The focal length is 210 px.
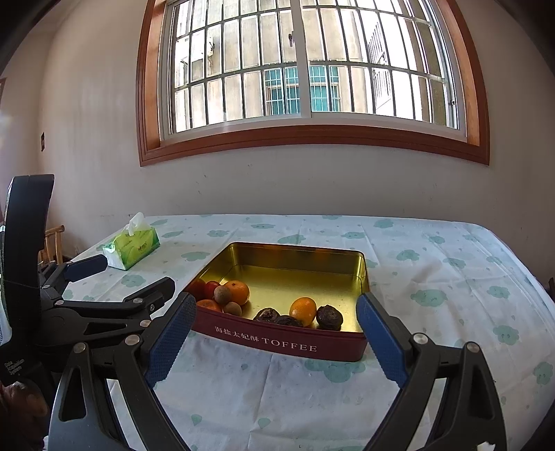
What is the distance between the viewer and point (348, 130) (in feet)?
2.045

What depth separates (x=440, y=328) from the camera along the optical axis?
211 mm

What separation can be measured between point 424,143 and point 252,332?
0.780 m

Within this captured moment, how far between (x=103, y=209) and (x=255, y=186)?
3.497ft

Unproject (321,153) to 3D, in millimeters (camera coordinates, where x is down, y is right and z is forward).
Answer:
(-282, 155, 681)

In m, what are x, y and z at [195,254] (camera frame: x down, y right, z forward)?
(0.044, -0.186, 0.464)

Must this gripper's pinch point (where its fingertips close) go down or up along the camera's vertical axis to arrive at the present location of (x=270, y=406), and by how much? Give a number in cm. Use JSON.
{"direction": "down", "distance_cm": 13.1}

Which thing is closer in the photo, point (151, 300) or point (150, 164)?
point (151, 300)

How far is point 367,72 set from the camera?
0.686 m

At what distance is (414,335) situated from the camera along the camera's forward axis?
7.0 centimetres

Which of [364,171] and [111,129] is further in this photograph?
[111,129]

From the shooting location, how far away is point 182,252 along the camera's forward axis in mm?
480

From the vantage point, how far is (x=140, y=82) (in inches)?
26.32

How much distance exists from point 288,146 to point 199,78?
697 mm

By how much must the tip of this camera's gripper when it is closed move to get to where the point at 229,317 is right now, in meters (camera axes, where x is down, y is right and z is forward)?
(0.054, -0.053, 0.091)

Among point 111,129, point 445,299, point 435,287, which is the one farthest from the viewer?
point 111,129

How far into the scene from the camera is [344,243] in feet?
1.565

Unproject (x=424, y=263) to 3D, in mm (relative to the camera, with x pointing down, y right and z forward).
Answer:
(58, 306, 360)

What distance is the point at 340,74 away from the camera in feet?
2.371

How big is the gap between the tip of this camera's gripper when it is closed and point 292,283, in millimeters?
228

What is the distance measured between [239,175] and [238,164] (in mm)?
44

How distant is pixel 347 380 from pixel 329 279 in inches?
7.51

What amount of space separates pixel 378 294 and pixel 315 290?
0.103 meters

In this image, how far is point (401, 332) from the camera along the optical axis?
2.93 inches

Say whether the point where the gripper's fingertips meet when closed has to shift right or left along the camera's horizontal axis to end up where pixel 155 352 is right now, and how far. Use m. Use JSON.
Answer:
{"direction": "left", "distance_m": 0.048}

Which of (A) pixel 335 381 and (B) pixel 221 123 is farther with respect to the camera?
(B) pixel 221 123

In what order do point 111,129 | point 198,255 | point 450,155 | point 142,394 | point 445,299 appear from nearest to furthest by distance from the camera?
point 142,394
point 445,299
point 198,255
point 450,155
point 111,129
